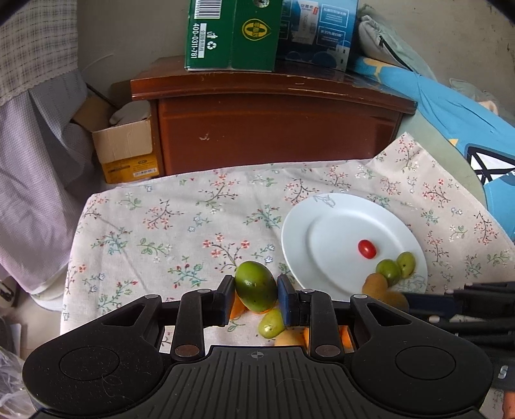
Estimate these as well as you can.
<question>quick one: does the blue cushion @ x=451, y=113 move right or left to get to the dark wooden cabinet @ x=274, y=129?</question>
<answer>left</answer>
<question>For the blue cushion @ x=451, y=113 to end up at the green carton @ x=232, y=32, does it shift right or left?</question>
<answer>left</answer>
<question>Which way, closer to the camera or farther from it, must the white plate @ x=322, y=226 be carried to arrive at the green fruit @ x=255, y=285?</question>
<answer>closer</answer>
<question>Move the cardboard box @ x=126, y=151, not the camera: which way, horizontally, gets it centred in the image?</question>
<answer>right</answer>
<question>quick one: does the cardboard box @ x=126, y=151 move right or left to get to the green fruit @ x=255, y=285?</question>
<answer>right</answer>
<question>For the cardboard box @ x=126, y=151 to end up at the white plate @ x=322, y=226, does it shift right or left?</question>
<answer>right</answer>
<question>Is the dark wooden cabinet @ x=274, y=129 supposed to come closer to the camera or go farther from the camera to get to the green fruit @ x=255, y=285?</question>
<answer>closer</answer>
